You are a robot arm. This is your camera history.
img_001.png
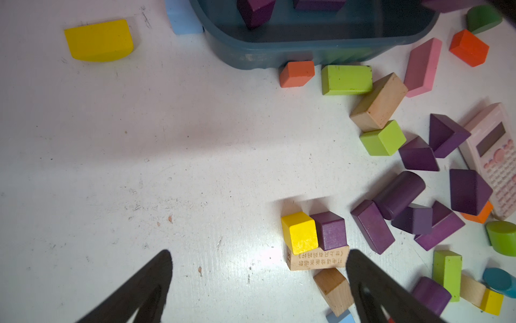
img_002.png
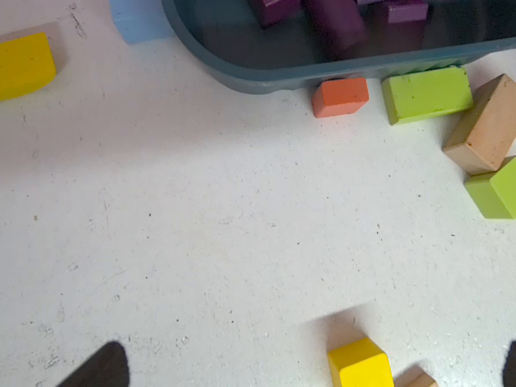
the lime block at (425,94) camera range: 0.25 meters
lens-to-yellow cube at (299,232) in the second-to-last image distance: 0.19 meters
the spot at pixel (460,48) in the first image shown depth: 0.25 meters
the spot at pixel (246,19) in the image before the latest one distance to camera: 0.20 meters
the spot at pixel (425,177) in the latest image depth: 0.26 meters
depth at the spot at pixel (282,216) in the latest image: 0.25 meters
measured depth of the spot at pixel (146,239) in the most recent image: 0.25 meters
